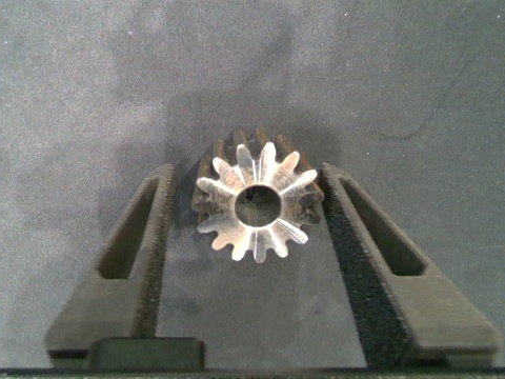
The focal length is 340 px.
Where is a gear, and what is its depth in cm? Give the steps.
Position in the image: (262, 174)
Opposite edges: (254, 255), (263, 144)
Span in pixels = √((263 - 254)² + (255 - 144)²) = 111 px
True span ≈ 3.6 cm
Distance from the camera = focal length × true span / span in pixels = 340 × 3.6 / 111 = 11.0 cm
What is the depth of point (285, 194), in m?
0.104
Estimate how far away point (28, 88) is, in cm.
12.1
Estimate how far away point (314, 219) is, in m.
0.108
